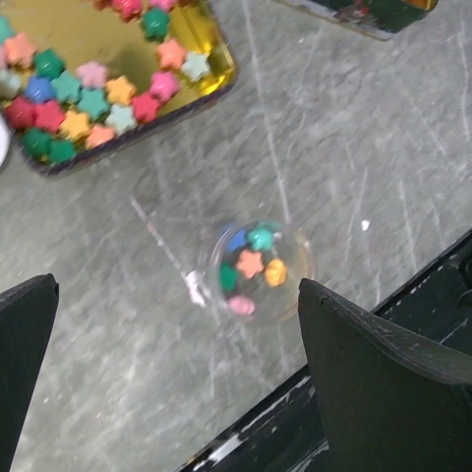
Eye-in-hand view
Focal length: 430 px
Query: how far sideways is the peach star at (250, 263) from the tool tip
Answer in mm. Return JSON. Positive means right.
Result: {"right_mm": 53}
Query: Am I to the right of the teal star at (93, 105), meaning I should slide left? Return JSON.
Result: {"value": true}
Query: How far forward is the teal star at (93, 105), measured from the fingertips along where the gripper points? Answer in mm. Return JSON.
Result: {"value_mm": 205}
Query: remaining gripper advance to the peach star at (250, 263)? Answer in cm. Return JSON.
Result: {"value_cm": 13.1}
